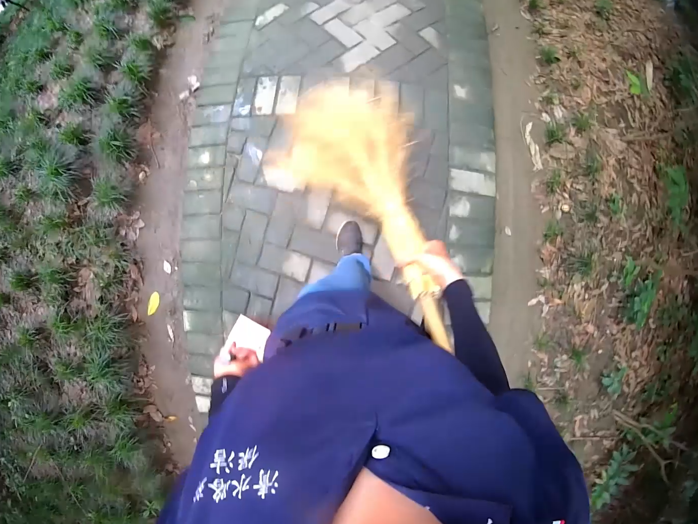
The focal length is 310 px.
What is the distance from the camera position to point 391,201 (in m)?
0.733

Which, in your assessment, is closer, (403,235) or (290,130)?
(403,235)

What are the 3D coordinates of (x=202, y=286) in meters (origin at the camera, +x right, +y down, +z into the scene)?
(-0.756, 0.121, 1.480)

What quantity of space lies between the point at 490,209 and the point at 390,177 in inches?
31.06

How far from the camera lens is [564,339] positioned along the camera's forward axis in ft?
4.436

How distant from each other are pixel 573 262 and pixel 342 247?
1225mm

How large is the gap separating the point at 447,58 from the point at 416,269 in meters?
1.455

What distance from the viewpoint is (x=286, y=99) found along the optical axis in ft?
4.620

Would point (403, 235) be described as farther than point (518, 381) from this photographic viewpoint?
No

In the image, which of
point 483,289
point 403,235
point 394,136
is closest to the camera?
point 403,235

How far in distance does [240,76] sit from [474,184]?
1377mm

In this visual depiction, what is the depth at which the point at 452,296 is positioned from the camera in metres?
0.544

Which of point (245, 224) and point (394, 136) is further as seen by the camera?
point (245, 224)

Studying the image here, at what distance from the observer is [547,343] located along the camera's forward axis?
4.625ft

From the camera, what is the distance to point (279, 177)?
138.5cm

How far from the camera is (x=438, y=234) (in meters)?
1.346

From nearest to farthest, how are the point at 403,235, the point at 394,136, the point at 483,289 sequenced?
the point at 403,235 → the point at 394,136 → the point at 483,289

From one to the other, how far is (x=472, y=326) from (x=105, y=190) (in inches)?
69.47

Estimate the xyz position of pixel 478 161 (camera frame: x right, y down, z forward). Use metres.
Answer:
(0.620, -0.483, 1.331)

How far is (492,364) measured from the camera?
1.485ft

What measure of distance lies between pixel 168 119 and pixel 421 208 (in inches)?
62.80

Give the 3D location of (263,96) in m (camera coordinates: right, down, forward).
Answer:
(-0.431, -0.887, 1.429)

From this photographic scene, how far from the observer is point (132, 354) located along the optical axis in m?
1.407
